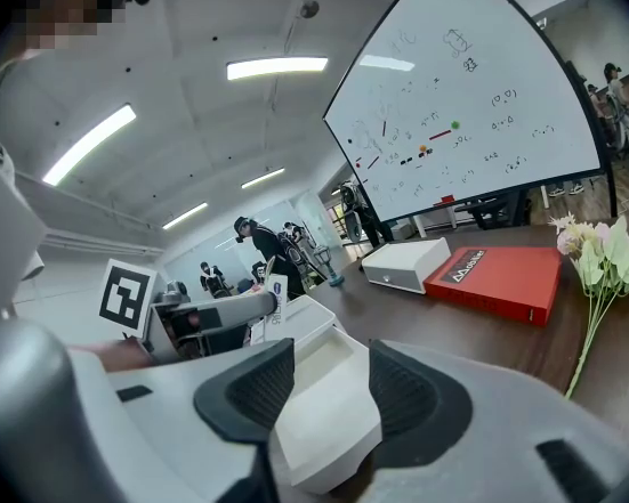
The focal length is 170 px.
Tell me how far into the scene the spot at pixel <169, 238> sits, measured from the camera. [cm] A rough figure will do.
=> 429cm
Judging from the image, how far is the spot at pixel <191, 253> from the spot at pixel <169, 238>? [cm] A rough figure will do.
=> 89cm
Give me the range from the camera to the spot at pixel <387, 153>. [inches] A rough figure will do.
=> 32in
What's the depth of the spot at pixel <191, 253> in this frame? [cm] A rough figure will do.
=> 435cm
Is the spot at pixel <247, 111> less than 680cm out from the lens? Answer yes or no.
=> yes
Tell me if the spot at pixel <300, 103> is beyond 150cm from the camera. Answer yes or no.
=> yes
